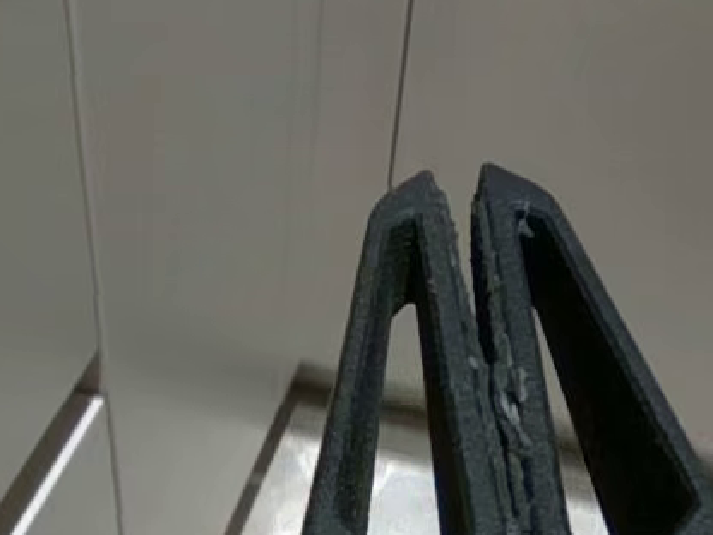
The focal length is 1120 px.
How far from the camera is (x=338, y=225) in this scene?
944 millimetres

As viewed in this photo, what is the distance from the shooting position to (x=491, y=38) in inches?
31.56

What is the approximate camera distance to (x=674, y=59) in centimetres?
77.5

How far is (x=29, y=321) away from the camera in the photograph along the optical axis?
454mm

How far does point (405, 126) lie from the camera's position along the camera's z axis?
34.22 inches

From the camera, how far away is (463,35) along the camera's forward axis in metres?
0.804

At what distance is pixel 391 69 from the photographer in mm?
837

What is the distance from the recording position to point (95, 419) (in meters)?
0.549

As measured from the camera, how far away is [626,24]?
0.767 m
